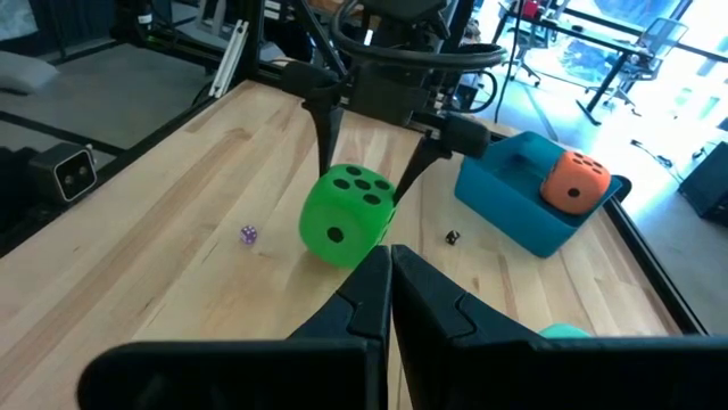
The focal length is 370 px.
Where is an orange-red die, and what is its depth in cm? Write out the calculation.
Position in the image: (575, 187)
Edge pixels: (560, 209), (592, 159)
Size in pixels = sqrt((592 - 560)^2 + (209 - 159)^2) = 59 px
Actual size: about 9.6 cm
Distance from the camera = focal length * actual size / size in pixels = 370 * 9.6 / 59 = 60.2 cm
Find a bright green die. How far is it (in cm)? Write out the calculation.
Position in the image: (347, 214)
Edge pixels: (324, 260), (369, 170)
Size in pixels = sqrt((369 - 324)^2 + (260 - 170)^2) = 101 px
Actual size: about 10.2 cm
Distance from the camera = focal length * actual size / size in pixels = 370 * 10.2 / 101 = 37.4 cm
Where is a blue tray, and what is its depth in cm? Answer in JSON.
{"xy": [521, 165], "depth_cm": 72.9}
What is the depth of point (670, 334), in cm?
45.5
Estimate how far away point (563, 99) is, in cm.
456.0
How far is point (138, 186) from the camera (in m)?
0.426
